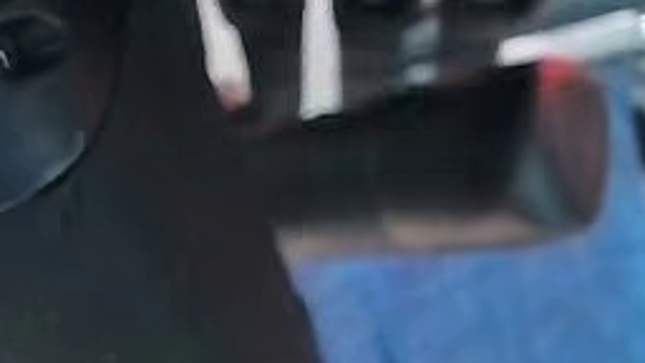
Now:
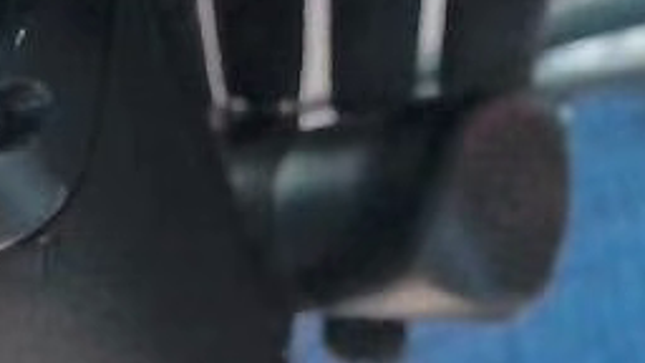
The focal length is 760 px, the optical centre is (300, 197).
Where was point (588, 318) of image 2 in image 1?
[544, 291]
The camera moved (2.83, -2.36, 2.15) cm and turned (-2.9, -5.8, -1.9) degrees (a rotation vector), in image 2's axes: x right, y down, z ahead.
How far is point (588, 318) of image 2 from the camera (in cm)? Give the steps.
Same point in image 1: (544, 291)
Lens distortion: small
Corrected for the turn = (544, 291) rotated by (2.9, 5.8, 1.9) degrees = (628, 265)
Shift in y = 265 - 318 = -53 px
Pixels from centre = 265 - 197 = 68 px
Depth = (focal length * move down - pixels from centre * move ahead) / shift = (760 * (-2.36) - 68 * 2.15) / (-53) = (-1793.6 - 146.2) / (-53) = -1939.8 / (-53) = 36.6 cm
